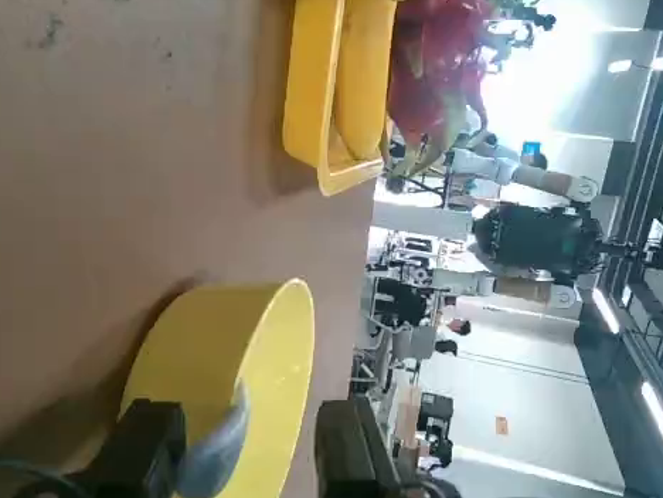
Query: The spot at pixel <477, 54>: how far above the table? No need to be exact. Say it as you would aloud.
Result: ten centimetres
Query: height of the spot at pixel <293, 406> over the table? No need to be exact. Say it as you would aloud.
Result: four centimetres
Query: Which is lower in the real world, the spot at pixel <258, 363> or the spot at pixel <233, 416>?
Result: the spot at pixel <258, 363>
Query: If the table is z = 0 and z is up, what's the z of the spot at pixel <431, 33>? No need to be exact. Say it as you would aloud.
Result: six centimetres
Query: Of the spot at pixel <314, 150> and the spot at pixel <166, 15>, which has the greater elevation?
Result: the spot at pixel <314, 150>
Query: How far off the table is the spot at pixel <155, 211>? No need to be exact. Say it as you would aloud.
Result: zero centimetres
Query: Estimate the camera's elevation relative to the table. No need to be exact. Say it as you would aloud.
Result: eleven centimetres
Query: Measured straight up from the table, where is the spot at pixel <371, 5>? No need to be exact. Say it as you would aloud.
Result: four centimetres
